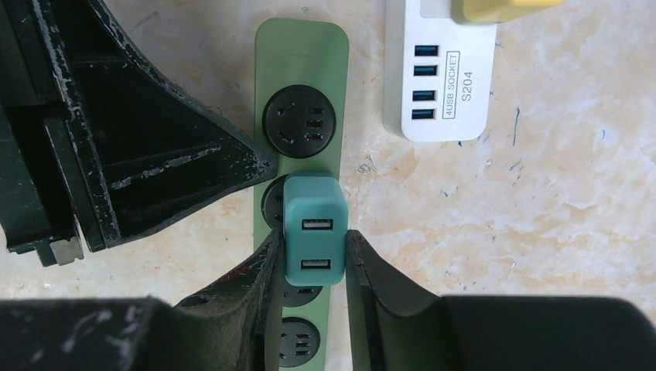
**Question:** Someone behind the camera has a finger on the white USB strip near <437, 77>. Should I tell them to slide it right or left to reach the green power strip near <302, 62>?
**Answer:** Left.

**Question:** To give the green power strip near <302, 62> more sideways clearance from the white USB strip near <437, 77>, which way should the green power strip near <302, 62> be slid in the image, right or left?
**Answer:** Left.

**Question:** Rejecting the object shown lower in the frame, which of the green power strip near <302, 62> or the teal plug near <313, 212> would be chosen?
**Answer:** The green power strip.

